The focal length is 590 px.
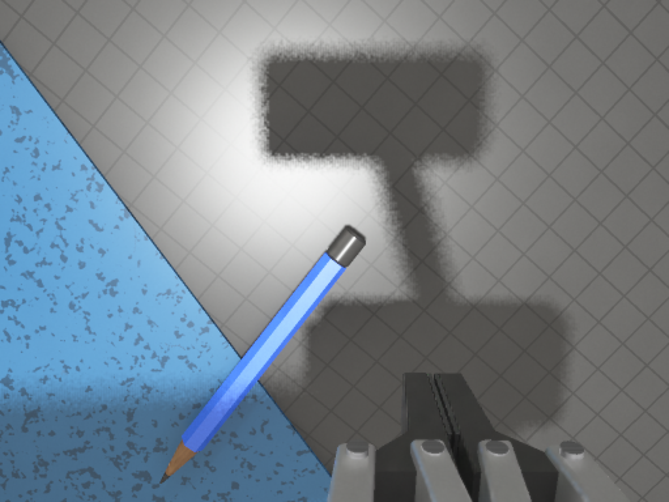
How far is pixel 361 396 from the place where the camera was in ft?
0.780

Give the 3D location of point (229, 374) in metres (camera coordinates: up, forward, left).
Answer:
(-0.048, 0.233, 0.041)

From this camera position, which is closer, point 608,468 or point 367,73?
point 367,73

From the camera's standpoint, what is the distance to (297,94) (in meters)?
0.215

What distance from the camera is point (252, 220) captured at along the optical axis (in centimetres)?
22.4

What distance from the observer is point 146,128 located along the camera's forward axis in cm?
21.7

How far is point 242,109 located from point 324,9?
0.150 feet

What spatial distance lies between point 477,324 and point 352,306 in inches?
1.97

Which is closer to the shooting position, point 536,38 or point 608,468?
point 536,38

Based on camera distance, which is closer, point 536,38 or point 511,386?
point 536,38

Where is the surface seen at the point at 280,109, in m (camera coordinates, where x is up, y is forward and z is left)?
(0.052, 0.216, 0.020)

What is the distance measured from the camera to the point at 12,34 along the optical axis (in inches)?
8.25

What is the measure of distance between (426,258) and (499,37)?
0.276 feet

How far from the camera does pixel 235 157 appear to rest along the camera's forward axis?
21.9 centimetres

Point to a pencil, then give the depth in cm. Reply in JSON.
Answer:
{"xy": [267, 347], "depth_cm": 22.1}

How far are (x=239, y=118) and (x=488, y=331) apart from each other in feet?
0.412

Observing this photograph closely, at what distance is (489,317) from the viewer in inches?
9.15

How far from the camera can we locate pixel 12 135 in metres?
0.214
